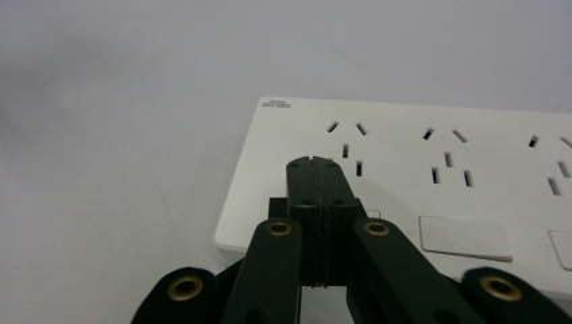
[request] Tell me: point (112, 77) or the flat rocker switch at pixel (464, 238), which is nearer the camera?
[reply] the flat rocker switch at pixel (464, 238)
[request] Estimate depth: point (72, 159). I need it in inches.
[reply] 7.0 in
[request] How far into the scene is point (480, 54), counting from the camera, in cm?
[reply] 20.4 cm
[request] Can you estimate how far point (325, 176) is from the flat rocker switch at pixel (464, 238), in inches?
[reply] 2.3 in
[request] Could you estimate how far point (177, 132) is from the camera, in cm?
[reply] 18.3 cm
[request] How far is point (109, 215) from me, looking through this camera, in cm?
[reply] 15.2 cm
